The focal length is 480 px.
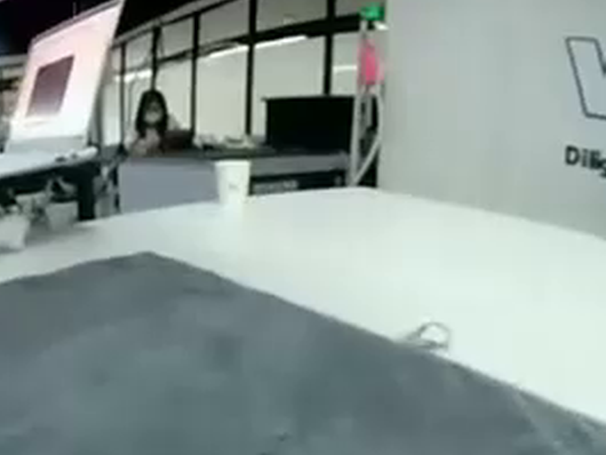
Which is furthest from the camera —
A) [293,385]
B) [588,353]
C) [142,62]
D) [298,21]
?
[142,62]

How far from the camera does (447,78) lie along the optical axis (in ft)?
9.00

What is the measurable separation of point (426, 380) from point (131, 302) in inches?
10.25

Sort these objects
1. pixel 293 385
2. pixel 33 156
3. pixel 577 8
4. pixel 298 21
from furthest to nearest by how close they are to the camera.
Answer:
pixel 298 21, pixel 577 8, pixel 33 156, pixel 293 385

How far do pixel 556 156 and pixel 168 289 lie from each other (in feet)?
8.31

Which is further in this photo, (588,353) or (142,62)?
(142,62)

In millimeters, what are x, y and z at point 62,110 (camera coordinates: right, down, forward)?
(-379, -204, 697)

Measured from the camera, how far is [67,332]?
34.3cm

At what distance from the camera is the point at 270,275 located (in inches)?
19.78

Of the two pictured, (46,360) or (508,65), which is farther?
(508,65)

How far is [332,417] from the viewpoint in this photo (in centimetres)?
24.4

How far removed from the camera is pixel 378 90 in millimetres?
2809

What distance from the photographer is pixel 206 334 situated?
346 mm

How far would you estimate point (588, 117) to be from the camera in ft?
7.42

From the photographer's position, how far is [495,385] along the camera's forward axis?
0.921 feet

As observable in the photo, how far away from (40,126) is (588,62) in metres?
2.58

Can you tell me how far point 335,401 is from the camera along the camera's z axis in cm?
26.0

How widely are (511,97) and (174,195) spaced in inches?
77.88

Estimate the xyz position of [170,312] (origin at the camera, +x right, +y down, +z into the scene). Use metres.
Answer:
(-0.110, 0.067, 0.385)

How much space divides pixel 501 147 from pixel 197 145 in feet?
6.33

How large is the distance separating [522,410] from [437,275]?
0.913ft

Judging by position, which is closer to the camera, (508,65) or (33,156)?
(33,156)

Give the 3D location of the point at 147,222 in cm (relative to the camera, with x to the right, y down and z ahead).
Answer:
(-26.0, -1.5, 78.7)
